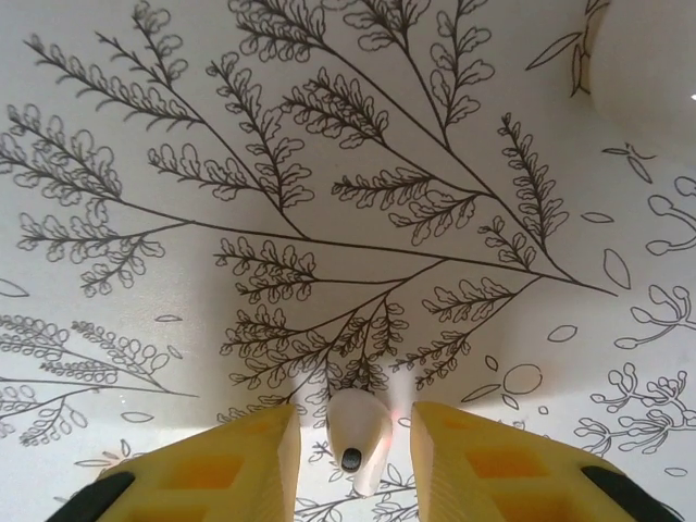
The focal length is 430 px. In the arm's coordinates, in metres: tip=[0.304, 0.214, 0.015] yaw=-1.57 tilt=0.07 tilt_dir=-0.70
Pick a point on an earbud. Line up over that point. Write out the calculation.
Earbud: pixel (359, 426)
Where the gripper would land: (356, 422)
Offset right in the picture ≈ 0.001 m
Offset up in the picture ≈ 0.001 m
Picture right, in the arm's axes = (cos(yaw), sin(yaw)) = (cos(-1.57), sin(-1.57)) = (0.001, -1.000)
Picture up, in the arm's axes = (-sin(yaw), cos(yaw)) = (1.000, 0.001)
Move = offset right × picture right + offset up × picture up = 0.001 × (0.001, -1.000) + 0.001 × (1.000, 0.001) = (0.001, -0.001) m
Goal = tip + move = (0.304, 0.214) + (0.001, -0.001) = (0.305, 0.213) m
Length of the move = √(0.001² + (-0.001)²) = 0.001 m
Lined up to begin with (within 0.02 m)? 0.001 < 0.02, so yes
